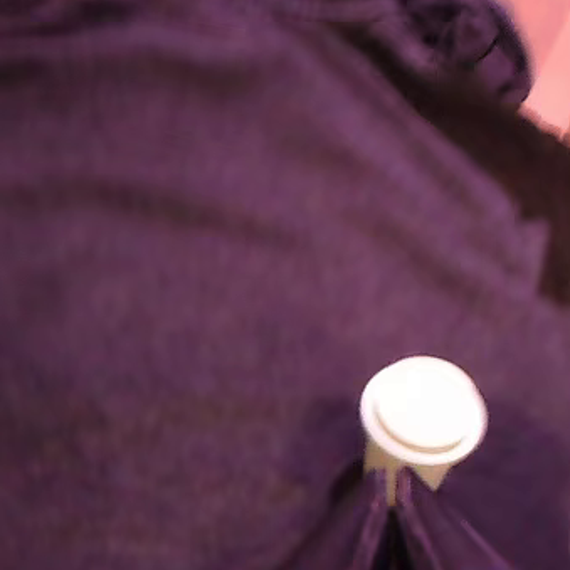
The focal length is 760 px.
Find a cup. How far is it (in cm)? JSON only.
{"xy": [422, 406], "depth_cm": 22.1}
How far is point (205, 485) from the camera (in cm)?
23.7
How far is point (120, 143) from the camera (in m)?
0.325
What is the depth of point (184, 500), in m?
0.232
